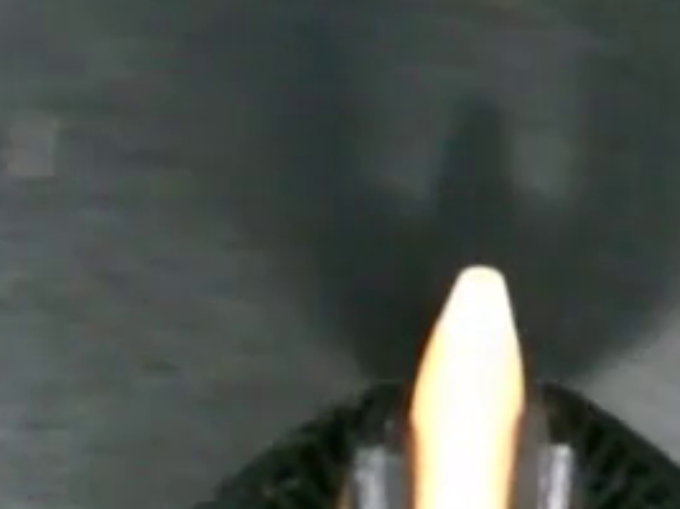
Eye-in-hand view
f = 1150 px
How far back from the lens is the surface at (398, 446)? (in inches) Roughly 4.8in.
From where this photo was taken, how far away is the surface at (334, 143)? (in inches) Maybe 5.0in.
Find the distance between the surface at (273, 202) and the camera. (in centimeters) 13.2cm from the camera.
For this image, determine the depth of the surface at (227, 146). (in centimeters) It's roughly 13.0cm from the lens.
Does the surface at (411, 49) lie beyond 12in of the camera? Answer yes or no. no
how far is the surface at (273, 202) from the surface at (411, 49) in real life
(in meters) I get 0.024m.
